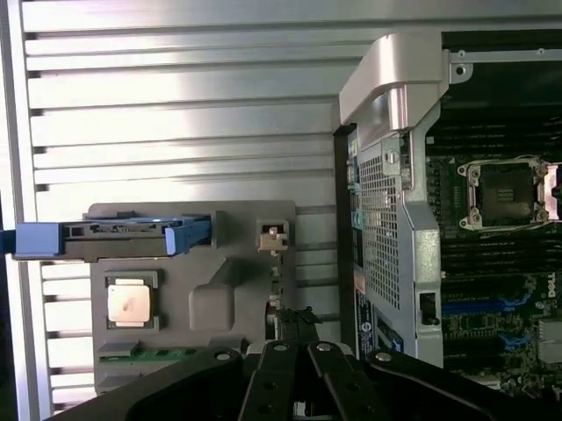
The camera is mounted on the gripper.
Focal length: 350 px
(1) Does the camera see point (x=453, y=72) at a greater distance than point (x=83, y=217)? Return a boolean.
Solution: false
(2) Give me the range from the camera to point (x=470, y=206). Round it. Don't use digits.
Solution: thirty-six centimetres
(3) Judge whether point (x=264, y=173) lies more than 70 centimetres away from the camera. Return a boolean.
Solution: false
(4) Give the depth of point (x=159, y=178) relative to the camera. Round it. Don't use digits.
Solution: thirty-seven centimetres
